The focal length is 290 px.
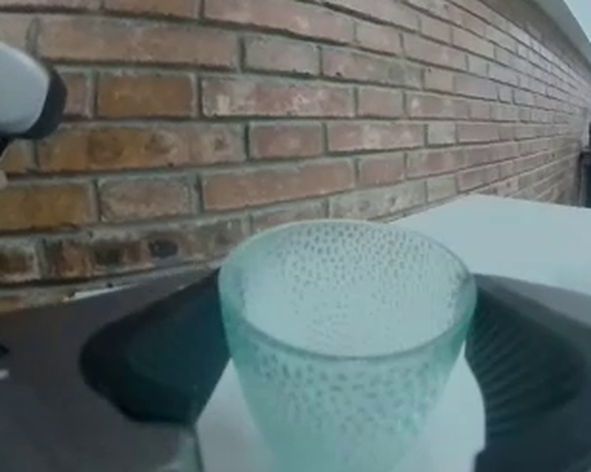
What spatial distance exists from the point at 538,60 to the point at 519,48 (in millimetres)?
226

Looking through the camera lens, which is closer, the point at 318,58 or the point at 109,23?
the point at 109,23

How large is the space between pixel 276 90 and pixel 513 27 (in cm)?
87.9

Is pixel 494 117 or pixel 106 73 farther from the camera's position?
pixel 494 117

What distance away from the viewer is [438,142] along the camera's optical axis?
516 millimetres

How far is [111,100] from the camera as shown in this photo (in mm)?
271

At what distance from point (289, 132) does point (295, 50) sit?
0.115 meters

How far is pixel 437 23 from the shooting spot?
0.433 metres

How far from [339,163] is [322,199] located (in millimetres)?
61

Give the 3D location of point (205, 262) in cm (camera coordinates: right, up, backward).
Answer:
(-11.1, -3.5, -37.4)

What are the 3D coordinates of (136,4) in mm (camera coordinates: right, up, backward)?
(-193, 235, -241)

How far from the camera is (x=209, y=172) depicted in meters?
0.343

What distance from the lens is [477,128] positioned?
575 mm

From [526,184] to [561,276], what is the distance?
785mm

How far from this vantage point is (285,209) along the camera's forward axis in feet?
1.319

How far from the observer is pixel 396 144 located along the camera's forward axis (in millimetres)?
462

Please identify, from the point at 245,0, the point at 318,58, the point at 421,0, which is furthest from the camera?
the point at 421,0

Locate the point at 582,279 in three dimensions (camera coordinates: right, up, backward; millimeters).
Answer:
(292, -72, -226)

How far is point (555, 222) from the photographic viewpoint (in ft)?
1.207

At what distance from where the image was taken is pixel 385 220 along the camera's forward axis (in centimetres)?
49.4

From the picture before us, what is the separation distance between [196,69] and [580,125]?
2.137 metres

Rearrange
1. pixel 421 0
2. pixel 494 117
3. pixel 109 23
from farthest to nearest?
pixel 494 117 → pixel 421 0 → pixel 109 23

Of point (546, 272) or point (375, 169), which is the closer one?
point (546, 272)
